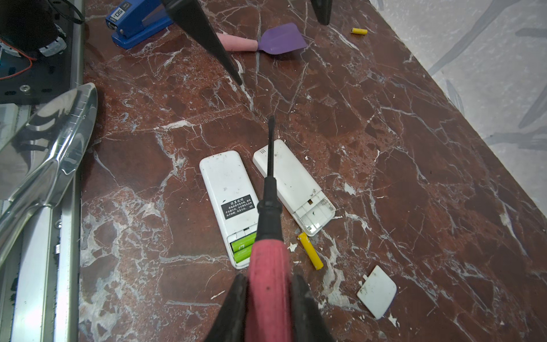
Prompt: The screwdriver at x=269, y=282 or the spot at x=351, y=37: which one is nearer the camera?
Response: The screwdriver at x=269, y=282.

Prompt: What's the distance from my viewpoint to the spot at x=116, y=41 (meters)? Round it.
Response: ~0.31 m.

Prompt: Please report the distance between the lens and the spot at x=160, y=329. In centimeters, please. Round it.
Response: ~18 cm.

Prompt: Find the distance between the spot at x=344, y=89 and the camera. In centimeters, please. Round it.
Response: ~40 cm.

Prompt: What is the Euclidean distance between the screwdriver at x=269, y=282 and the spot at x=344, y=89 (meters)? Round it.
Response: ~0.40 m.

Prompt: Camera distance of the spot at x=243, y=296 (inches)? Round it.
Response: ~3 in.

